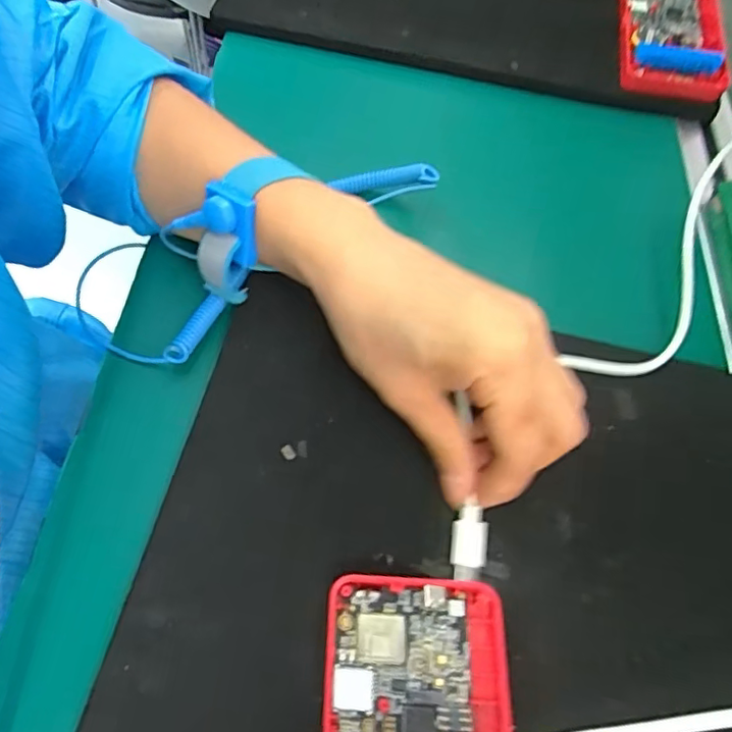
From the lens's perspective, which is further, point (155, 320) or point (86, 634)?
point (155, 320)

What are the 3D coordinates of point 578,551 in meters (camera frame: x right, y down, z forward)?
(0.085, 0.073, 0.249)

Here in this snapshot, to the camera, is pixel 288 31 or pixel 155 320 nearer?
pixel 155 320

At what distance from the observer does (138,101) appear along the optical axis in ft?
0.86

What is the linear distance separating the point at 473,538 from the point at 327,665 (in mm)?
72

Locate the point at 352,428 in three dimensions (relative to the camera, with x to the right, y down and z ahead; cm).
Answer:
(-0.7, 2.7, 26.6)

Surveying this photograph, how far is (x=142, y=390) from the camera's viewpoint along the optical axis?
27.9 cm

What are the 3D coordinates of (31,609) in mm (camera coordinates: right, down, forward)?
(-147, 106, 257)

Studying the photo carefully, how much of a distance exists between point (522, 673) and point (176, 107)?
28.2cm

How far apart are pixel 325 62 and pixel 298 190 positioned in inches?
7.71

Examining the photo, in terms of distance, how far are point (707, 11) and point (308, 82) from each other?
0.910 feet

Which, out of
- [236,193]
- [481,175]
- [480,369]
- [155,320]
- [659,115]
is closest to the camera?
[480,369]

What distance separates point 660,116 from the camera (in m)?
0.38

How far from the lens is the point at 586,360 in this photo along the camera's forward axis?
0.917 feet

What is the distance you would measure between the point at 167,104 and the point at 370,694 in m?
0.26

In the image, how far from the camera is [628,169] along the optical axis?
0.40 meters

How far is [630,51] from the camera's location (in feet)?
1.24

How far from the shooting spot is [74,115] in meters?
0.26

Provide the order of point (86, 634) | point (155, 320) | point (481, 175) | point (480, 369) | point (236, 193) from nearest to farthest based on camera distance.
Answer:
point (480, 369) → point (236, 193) → point (86, 634) → point (155, 320) → point (481, 175)

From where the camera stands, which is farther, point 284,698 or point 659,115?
point 659,115

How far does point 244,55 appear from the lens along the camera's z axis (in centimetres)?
40.0

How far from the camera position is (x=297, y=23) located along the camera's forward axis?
0.38 meters

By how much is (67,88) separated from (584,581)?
0.31 metres
